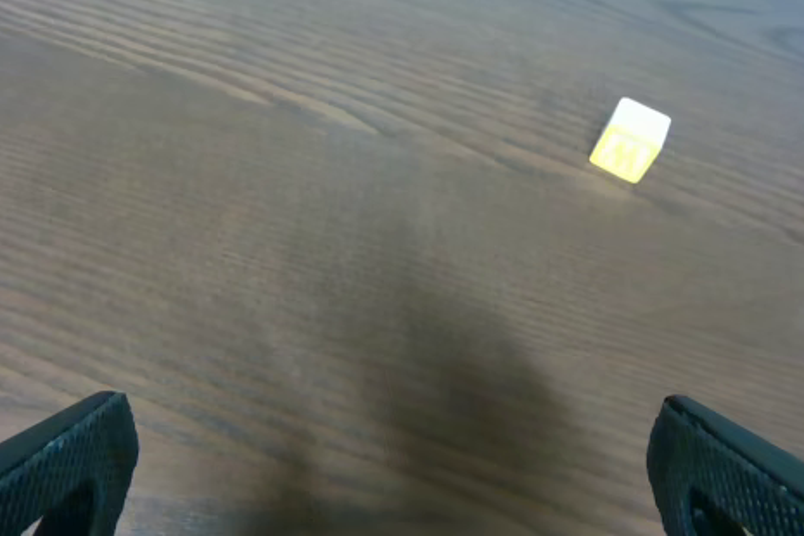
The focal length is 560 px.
What is the remaining forward travel for the fingers to reach the block near (x=635, y=132)?
A. 425 mm
B. 224 mm
C. 118 mm
Answer: B
how much do we shift the wrist sideways to center the fingers on the block near (x=635, y=132)
A. left: 134 mm
B. right: 134 mm
Answer: B
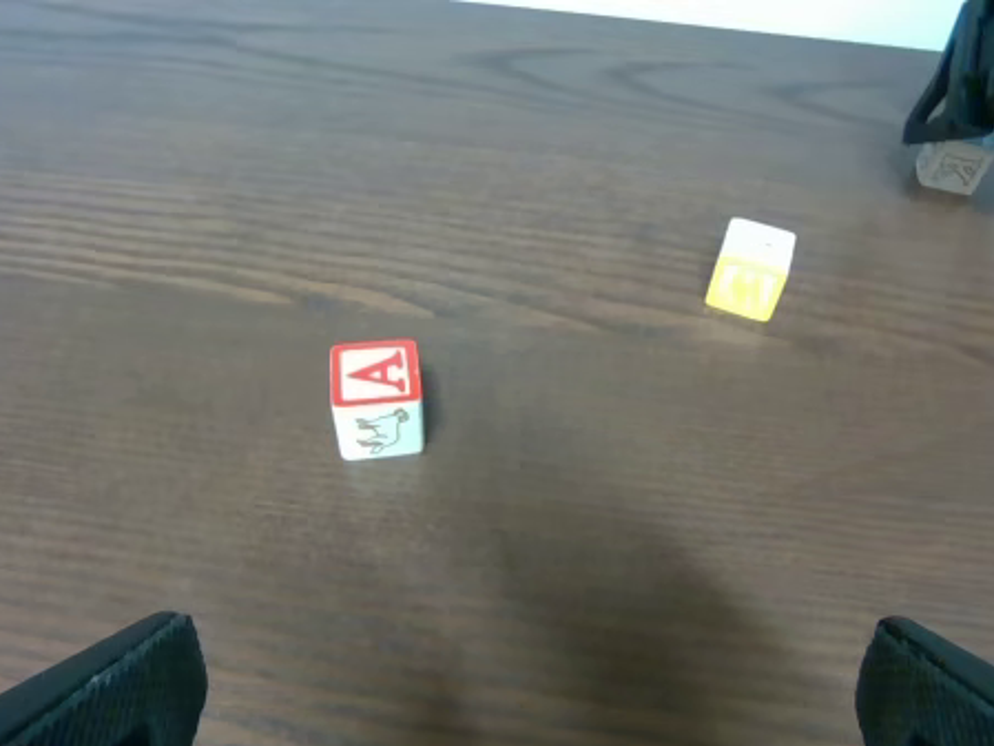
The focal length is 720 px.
What is the remaining forward travel for the fingers to reach the white turtle block near (x=950, y=167)?
A. 128 mm
B. 580 mm
C. 211 mm
D. 350 mm
Answer: D
how much do we shift the wrist sideways to center the fingers on the white turtle block near (x=950, y=167)
A. right: 240 mm
B. left: 240 mm
Answer: A
